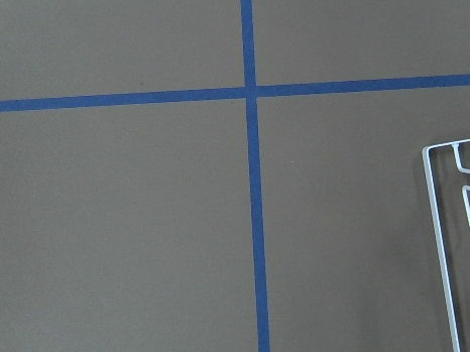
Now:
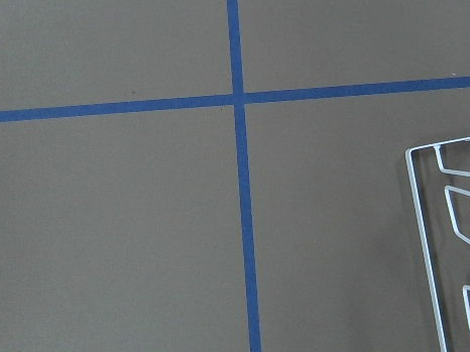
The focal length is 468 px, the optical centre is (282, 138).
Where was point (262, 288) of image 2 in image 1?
[272, 288]
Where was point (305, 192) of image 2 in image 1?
[317, 189]
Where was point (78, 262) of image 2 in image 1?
[82, 258]
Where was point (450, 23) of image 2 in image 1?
out of view
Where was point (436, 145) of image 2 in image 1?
[454, 144]
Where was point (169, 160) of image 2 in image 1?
[178, 154]
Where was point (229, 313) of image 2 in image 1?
[238, 312]
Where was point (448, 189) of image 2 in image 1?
[466, 189]
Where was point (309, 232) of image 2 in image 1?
[321, 231]
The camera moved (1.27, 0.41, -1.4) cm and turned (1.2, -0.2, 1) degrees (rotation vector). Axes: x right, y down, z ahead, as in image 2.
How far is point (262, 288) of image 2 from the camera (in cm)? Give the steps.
Match in image 1: (272, 288)
Lens distortion: small
Without the rotation = (272, 288) rotated by (-1.2, 0.2, -1) degrees = (276, 299)
Disparity in x = 276 − 262 = 14 px
Pixels from centre = 276 − 282 = -6 px
Depth = (focal length × move right − pixels from centre × move ahead) ÷ disparity = (468 × 1.27 − (-6) × (-1.4)) ÷ 14 = (594.36 − 8.4) ÷ 14 = 585.96 ÷ 14 = 41.9 cm
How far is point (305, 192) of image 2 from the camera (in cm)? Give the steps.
Match in image 1: (317, 189)
Lens distortion: small
Without the rotation = (317, 189) rotated by (-1.2, 0.2, -1) degrees = (320, 198)
Disparity in x = 320 − 305 = 15 px
Pixels from centre = 320 − 282 = 38 px
Depth = (focal length × move right − pixels from centre × move ahead) ÷ disparity = (468 × 1.27 − 38 × (-1.4)) ÷ 15 = (594.36 − (-53.2)) ÷ 15 = 647.56 ÷ 15 = 43.2 cm
